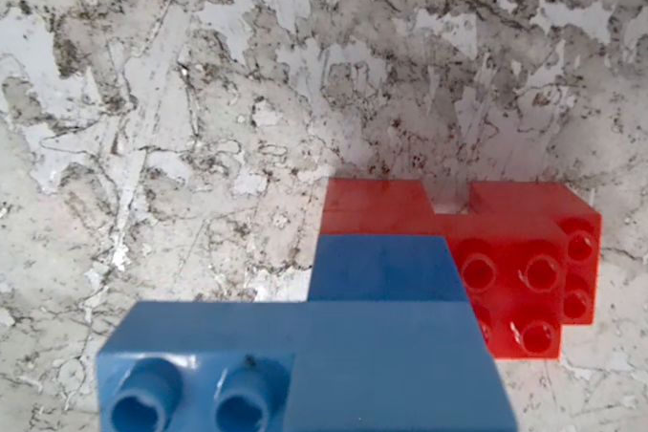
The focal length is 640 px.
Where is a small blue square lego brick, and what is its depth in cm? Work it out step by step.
Pixel: (365, 267)
Endpoints: (314, 267), (456, 270)
Size in pixels = √((456 − 314)² + (270 − 267)²) = 142 px
Real size ≈ 3.1 cm
Depth = focal length × real size ÷ size in pixels = 640 × 3.1 ÷ 142 = 14.0 cm
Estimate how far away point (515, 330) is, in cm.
16.3
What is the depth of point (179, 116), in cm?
20.7
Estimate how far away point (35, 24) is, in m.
0.200
